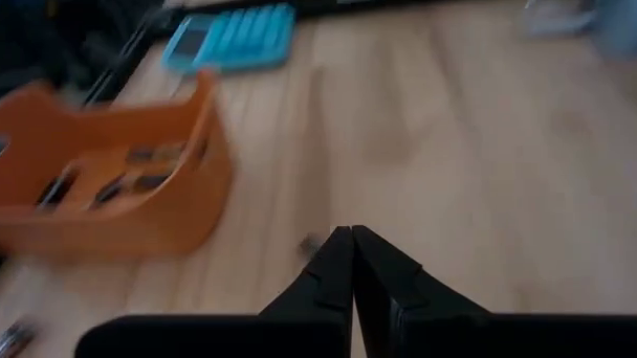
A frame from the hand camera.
Quick one: depth of pixel x=392, y=284? Use m. Tell me briefly. The camera is separated from pixel x=392, y=284 by 0.067m.
Need the camera-distance difference: pixel x=298, y=134 minus pixel x=375, y=252. Use m. Tell me briefly. The depth of pixel x=298, y=134 exceeds that of pixel x=375, y=252 by 0.233m.
how about pixel x=175, y=155, is it farther than 0.1m from the camera
(Y/N) Y.
Which is the far one, pixel x=150, y=238 or pixel x=409, y=266? Use a full sentence. In terms of distance to the camera, between pixel x=150, y=238 and pixel x=409, y=266 the larger belongs to pixel x=150, y=238.
In this picture, how far from the camera is pixel x=632, y=239? Use m. Tell me briefly. The distance from the camera to pixel x=632, y=239 is 0.207m.
How far apart are pixel x=632, y=239 and pixel x=409, y=266 in real space, point to point? Use m. Tell me briefly. The estimated distance from pixel x=409, y=266 to pixel x=632, y=239 is 0.218m.
Any idea how far pixel x=150, y=238 is from pixel x=375, y=252? Use m. Use a full sentence. The actual distance between pixel x=150, y=238 and pixel x=375, y=252 is close to 0.188m.
